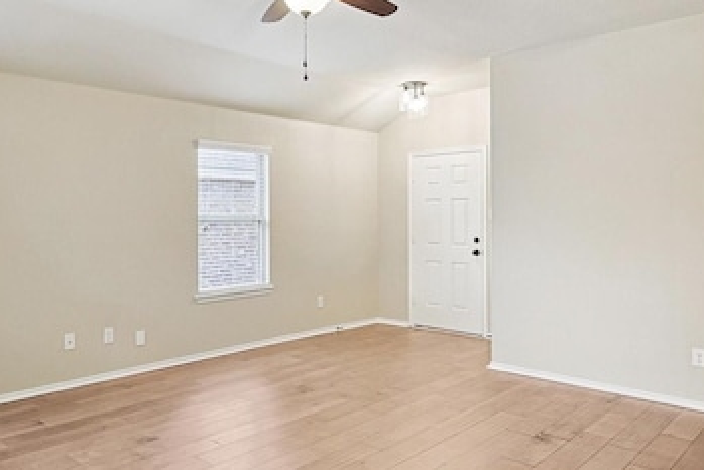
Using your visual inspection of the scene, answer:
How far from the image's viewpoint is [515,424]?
390 centimetres

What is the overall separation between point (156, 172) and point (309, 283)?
2236mm

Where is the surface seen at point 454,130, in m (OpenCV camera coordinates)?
(1.14, -1.19, 6.72)

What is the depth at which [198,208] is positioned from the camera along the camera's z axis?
5.55 metres

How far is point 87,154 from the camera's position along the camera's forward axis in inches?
185

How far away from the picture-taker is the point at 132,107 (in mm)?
4972

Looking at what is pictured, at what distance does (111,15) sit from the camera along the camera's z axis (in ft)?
12.4

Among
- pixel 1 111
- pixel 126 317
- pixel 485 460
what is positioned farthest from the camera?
pixel 126 317

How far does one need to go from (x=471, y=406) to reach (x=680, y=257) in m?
1.77

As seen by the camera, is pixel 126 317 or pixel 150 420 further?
pixel 126 317

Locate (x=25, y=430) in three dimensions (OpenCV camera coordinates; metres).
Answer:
(-2.09, 1.24, 3.67)

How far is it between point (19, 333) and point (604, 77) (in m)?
4.79

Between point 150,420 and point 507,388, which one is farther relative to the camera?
point 507,388

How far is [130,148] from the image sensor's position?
498cm

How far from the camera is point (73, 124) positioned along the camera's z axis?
15.1 feet

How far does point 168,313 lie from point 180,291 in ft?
0.75

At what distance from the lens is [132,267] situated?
16.4 feet

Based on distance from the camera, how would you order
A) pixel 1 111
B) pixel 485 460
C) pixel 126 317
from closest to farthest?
pixel 485 460 < pixel 1 111 < pixel 126 317

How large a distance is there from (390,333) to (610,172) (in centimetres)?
316

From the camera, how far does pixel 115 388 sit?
4617 millimetres

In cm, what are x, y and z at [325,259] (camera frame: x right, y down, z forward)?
(-32, 27, 683)

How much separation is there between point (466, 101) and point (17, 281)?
15.7ft

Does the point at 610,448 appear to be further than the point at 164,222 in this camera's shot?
No
